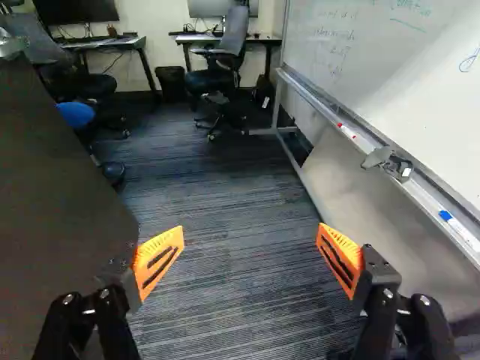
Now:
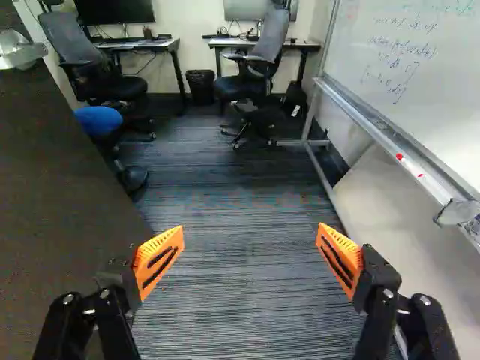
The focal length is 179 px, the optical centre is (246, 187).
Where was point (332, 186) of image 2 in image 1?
[300, 165]
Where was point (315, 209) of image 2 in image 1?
[286, 186]
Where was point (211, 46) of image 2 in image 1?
[178, 42]
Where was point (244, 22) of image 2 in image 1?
[208, 18]
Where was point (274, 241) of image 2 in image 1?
[251, 216]
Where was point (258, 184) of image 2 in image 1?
[234, 169]
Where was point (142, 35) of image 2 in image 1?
[106, 34]
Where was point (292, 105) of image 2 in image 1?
[261, 97]
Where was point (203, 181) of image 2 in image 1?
[182, 171]
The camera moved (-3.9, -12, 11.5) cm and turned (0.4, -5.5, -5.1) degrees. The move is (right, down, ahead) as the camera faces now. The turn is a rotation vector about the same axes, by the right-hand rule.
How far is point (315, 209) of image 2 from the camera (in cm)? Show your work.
In image 1: (286, 186)
Lens distortion: small
Without the rotation = (286, 186) rotated by (-0.4, 5.5, 5.1) degrees = (304, 192)
Shift in y = 192 − 209 = -17 px
Pixels from centre = 192 − 187 = 5 px
Depth = (focal length × move down − pixels from centre × move ahead) / shift = (179 × (-12) − 5 × 11.5) / (-17) = (-2148 − 57.5) / (-17) = -2205.5 / (-17) = 129.7 cm
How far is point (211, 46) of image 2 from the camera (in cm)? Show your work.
In image 1: (178, 42)
Lens distortion: small
Without the rotation = (178, 42) rotated by (-0.4, 5.5, 5.1) degrees = (210, 43)
Shift in y = 43 − 46 = -3 px, too small to triangulate
Depth ≈ 182.5 cm
